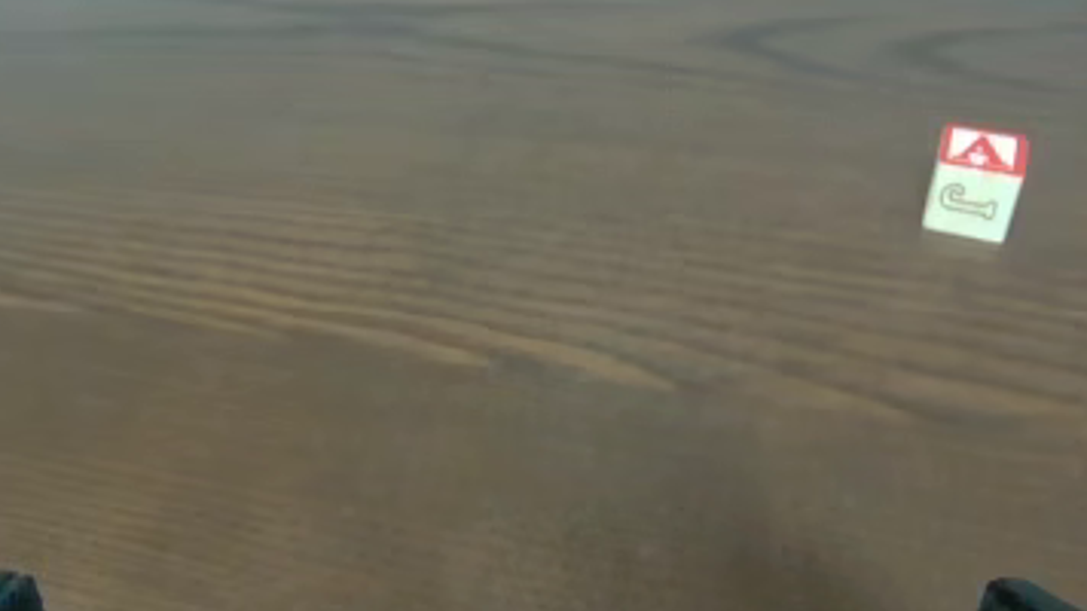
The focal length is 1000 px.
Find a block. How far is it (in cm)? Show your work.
Position in the image: (981, 154)
Opposite edges: (965, 237), (986, 132)
Apparent span = √((986 - 965)² + (237 - 132)²) = 107 px
Real span ≈ 3.9 cm
Distance = focal length · real span / apparent span = 1000 · 3.9 / 107 = 36.4 cm
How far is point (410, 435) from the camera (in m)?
0.32
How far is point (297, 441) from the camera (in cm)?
31.7
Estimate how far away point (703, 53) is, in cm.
49.8
